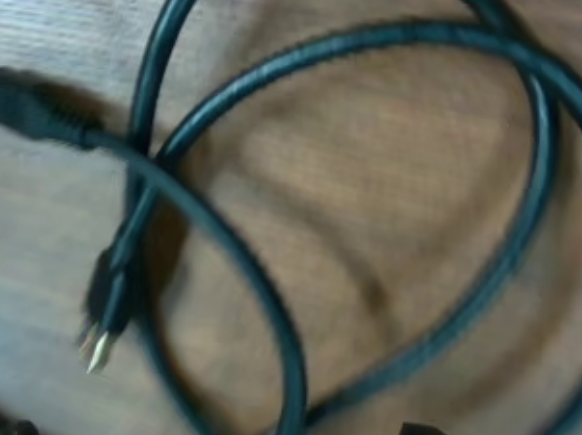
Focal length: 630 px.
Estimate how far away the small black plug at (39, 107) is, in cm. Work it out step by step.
Real size: about 1.6 cm
Opposite edges: (28, 135), (50, 84)
Apparent size = sqrt((50 - 28)^2 + (135 - 84)^2) = 56 px
Distance from the camera = focal length * real size / apparent size = 630 * 1.6 / 56 = 18.0 cm
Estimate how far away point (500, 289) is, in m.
0.147
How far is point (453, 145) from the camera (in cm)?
14.3
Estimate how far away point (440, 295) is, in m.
0.152
